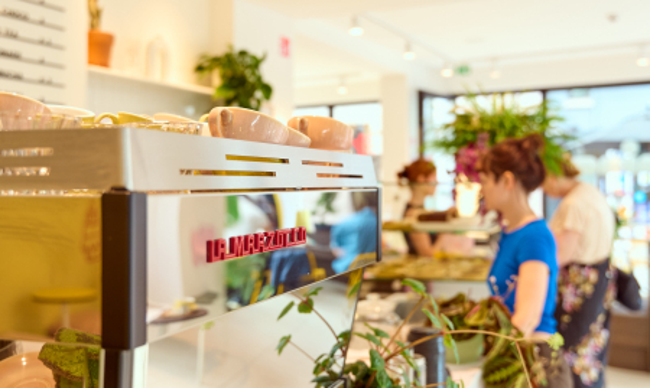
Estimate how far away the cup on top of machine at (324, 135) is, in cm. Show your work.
Edge pixels: (287, 125), (353, 132)
Actual size ≈ 10.9 cm
Size in pixels = √((353 − 287)² + (132 − 125)²) = 66 px
Focal length ≈ 580 px
Distance from the camera = focal length × actual size ÷ size in pixels = 580 × 10.9 ÷ 66 = 95.8 cm
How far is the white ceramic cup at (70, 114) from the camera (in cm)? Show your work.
Edge pixels: (50, 111), (95, 116)
Actual size ≈ 5.7 cm
Size in pixels = √((95 − 50)² + (116 − 111)²) = 45 px
Distance from the camera = focal length × actual size ÷ size in pixels = 580 × 5.7 ÷ 45 = 73.5 cm
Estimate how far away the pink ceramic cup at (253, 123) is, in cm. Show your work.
Edge pixels: (207, 120), (288, 130)
Actual size ≈ 10.1 cm
Size in pixels = √((288 − 207)² + (130 − 120)²) = 82 px
Distance from the camera = focal length × actual size ÷ size in pixels = 580 × 10.1 ÷ 82 = 71.4 cm
